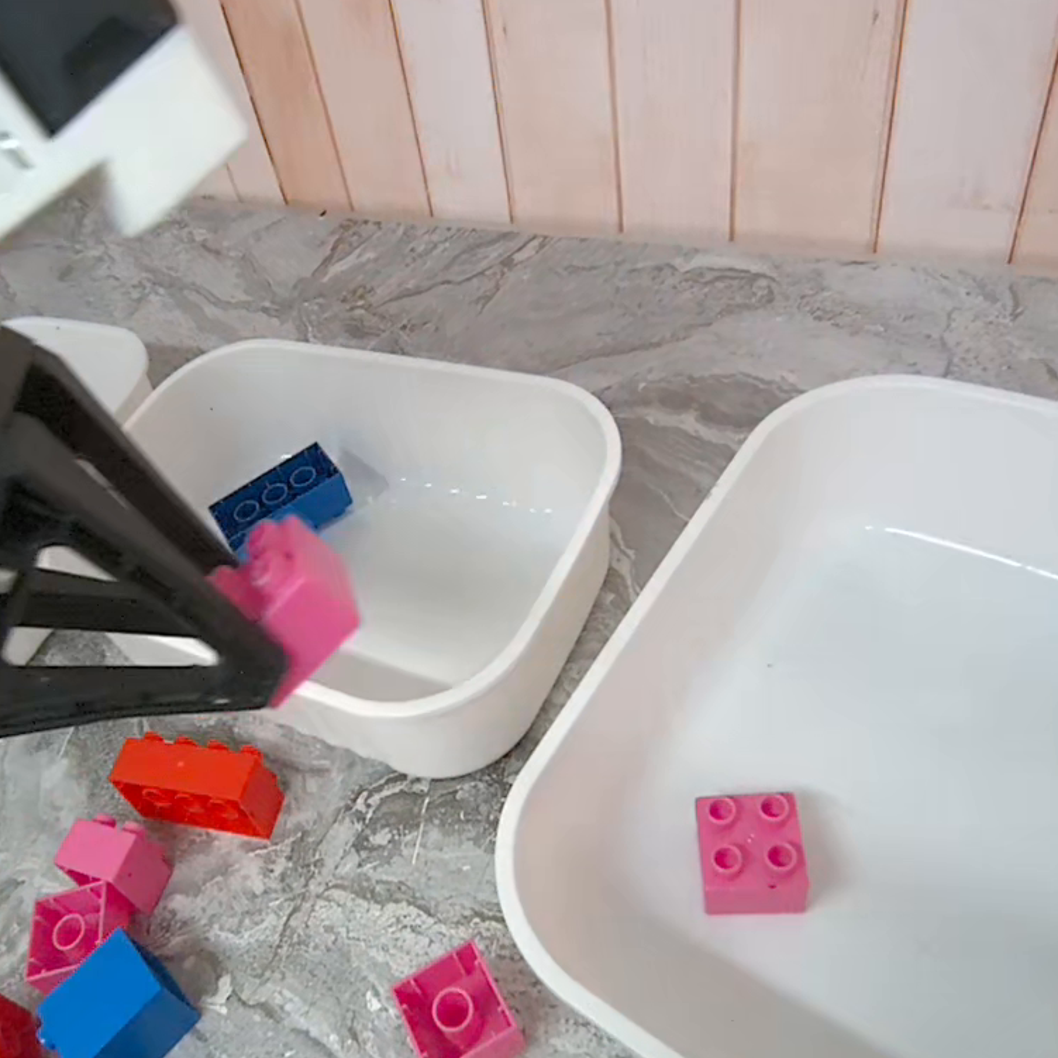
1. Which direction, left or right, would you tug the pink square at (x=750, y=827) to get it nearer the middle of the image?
Left.
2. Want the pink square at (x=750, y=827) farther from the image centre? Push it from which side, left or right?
Left.
